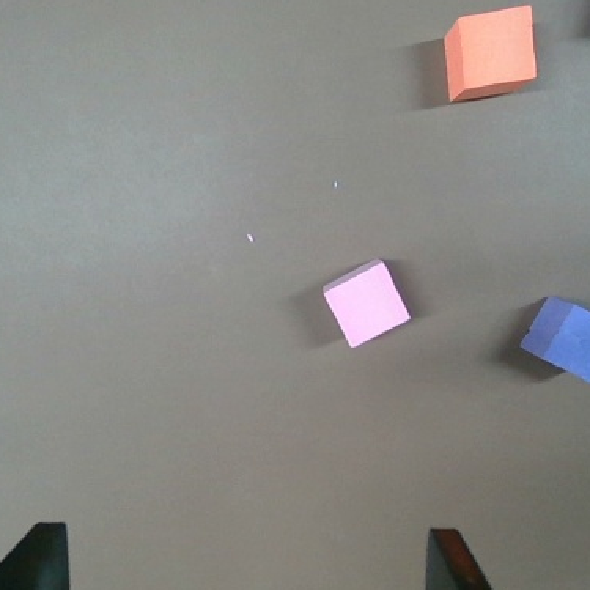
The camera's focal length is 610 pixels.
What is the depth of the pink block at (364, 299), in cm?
57.3
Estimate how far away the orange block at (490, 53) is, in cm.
52.0
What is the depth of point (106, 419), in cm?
66.6
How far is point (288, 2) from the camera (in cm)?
58.1
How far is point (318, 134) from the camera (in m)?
0.602
